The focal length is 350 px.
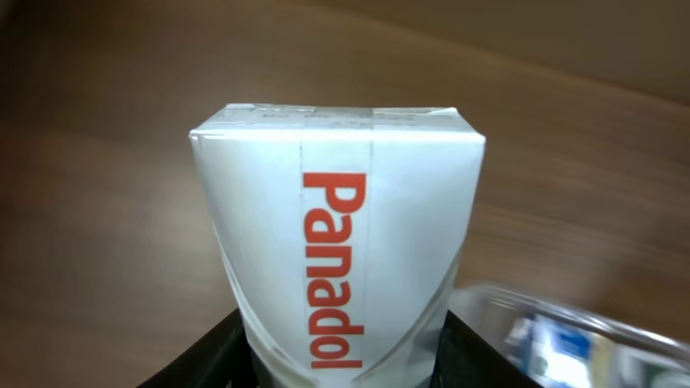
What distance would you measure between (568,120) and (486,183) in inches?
6.39

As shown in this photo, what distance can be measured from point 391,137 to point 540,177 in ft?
1.590

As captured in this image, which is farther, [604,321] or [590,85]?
[590,85]

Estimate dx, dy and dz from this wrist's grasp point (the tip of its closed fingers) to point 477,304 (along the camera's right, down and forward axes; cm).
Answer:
(16.1, 10.0, 33.0)

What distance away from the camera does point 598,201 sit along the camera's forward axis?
1.544 feet

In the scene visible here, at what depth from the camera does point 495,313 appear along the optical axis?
1.393 ft

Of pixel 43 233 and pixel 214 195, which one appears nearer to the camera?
pixel 214 195

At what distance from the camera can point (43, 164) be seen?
1.375ft

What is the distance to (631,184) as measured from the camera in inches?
18.88

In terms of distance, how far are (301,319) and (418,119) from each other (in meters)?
0.048

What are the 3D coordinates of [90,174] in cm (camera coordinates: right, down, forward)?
(-31.2, -2.5, 42.1)

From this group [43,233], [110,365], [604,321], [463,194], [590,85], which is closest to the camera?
[463,194]

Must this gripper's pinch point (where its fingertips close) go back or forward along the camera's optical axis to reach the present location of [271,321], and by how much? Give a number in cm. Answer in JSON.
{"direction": "back", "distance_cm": 2.0}

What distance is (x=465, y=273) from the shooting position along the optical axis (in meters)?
0.433

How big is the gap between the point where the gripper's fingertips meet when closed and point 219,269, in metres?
0.351

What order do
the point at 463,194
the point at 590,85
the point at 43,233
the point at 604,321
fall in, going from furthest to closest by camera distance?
the point at 590,85
the point at 604,321
the point at 43,233
the point at 463,194

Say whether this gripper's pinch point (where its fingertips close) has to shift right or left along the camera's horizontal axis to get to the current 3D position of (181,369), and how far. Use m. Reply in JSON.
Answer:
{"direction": "left", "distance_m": 0.027}

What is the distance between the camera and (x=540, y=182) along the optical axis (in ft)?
1.538

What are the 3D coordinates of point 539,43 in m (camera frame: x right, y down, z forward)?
(0.262, -0.205, 0.469)

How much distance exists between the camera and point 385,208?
6.4 centimetres

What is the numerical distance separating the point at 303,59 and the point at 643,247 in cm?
52.1

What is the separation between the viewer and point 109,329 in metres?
0.385

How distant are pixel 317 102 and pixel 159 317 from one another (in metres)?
0.322

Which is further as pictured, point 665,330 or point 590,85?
point 590,85

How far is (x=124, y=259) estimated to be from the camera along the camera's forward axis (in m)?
0.403

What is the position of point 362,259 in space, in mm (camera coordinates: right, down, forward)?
(3, 13, 69)

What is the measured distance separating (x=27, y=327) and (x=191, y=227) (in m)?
0.198
